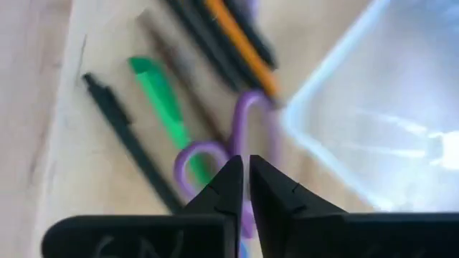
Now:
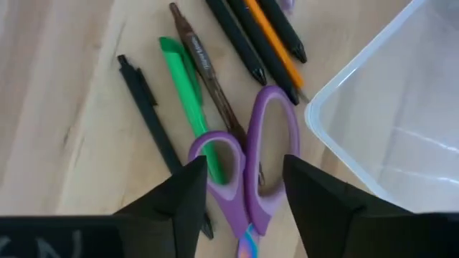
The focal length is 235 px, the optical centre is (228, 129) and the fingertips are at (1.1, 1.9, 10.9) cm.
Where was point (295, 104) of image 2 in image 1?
[273, 108]
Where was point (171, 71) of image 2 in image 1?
[145, 88]
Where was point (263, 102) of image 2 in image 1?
[243, 108]
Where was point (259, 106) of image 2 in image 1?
[240, 113]
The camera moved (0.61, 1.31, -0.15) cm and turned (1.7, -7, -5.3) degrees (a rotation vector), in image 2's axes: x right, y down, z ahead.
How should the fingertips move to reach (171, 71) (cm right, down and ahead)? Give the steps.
In image 1: (145, 88)
Lens distortion: small
With the camera's turn undone = (145, 88) rotated by (-1.7, 7, 5.3) degrees = (180, 90)
Parallax in y = 90 - 71 = 19 px
Pixels from centre = 90 - 129 = -39 px
Depth = (focal length * move down - pixels from centre * move ahead) / parallax = (235 * 1.31 - (-39) * (-0.15)) / 19 = (307.85 - 5.85) / 19 = 302 / 19 = 15.9 cm
Right of the camera = (x - centre x) * depth / focal length = (171 - 228) * 15.9 / 235 = -3.9 cm
Down from the camera = (y - centre y) * depth / focal length = (71 - 129) * 15.9 / 235 = -3.9 cm
Offset = (right, down, depth) - fingertips = (-3.9, -3.9, 15.9) - (1.1, 1.9, 10.9) = (-5.0, -5.8, 5.0) cm
If I closed now, would that point be between the fingertips? no
